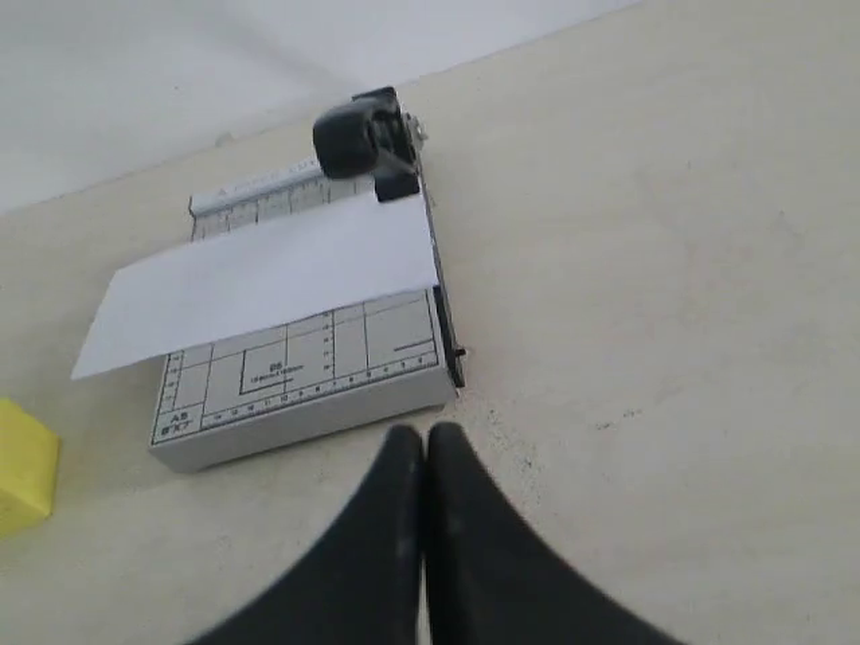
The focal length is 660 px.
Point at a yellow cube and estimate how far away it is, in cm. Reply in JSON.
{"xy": [28, 444], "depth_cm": 41.8}
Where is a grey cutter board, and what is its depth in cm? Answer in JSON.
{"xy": [344, 368], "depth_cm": 37.0}
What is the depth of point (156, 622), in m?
0.34
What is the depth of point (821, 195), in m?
0.40
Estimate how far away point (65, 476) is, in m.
0.43
